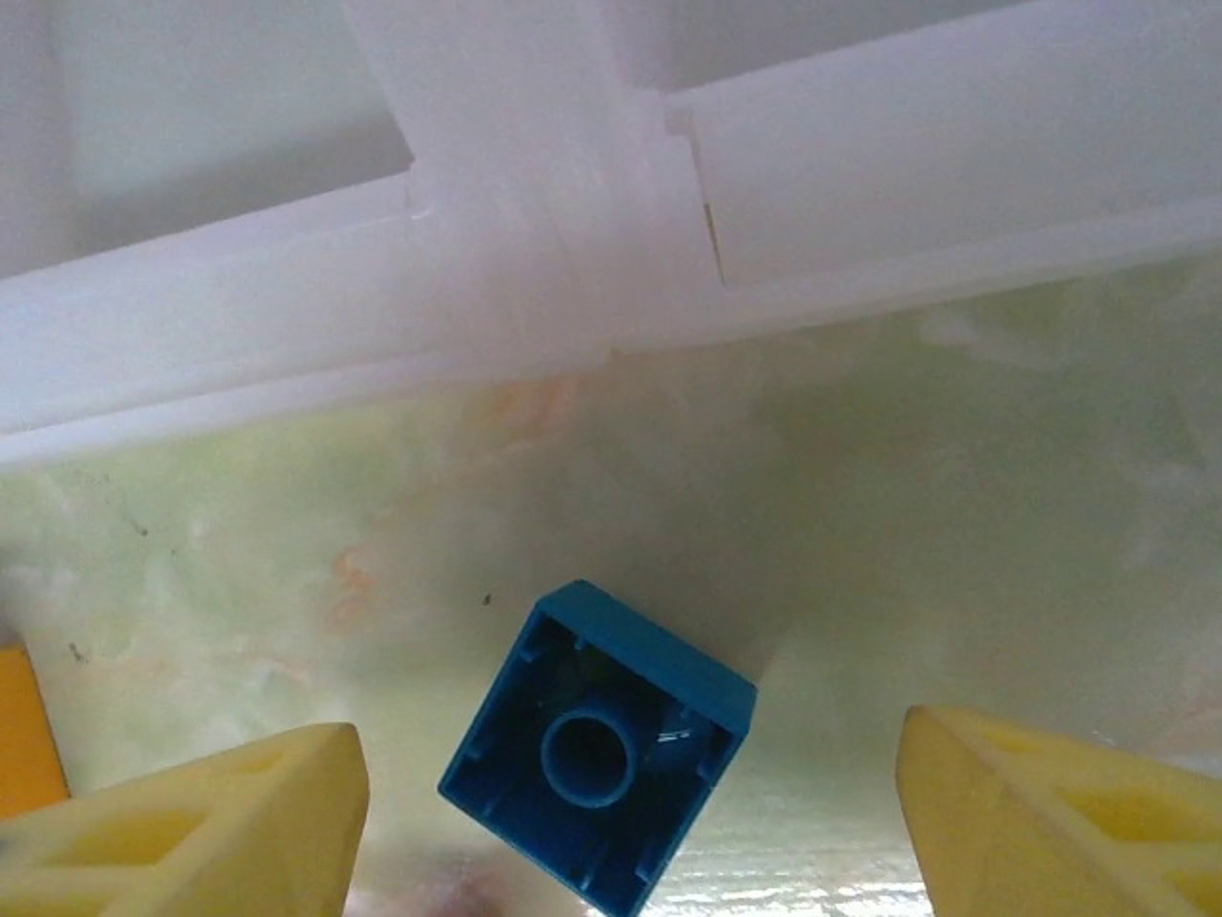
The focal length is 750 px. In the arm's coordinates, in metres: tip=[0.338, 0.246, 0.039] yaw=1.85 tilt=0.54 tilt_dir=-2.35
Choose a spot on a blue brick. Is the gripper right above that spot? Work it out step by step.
Blue brick: pixel (608, 726)
Spot straight below the gripper: (643, 735)
Error right in the picture ≈ -0.008 m
Error up in the picture ≈ -0.001 m
Picture right, in the arm's axes = (cos(yaw), sin(yaw)) = (cos(1.85), sin(1.85)) = (-0.276, 0.961)
Picture up, in the arm's axes = (-sin(yaw), cos(yaw)) = (-0.961, -0.276)
Move = error right * picture right + error up * picture up = -0.008 * (-0.276, 0.961) + (-0.001) * (-0.961, -0.276) = (0.003, -0.007) m
Goal = tip + move = (0.338, 0.246) + (0.003, -0.007) = (0.341, 0.239) m
Length of the move = sqrt(0.003^2 + (-0.007)^2) = 0.008 m
Lined up (within 0.02 m)? 0.008 < 0.02, so yes
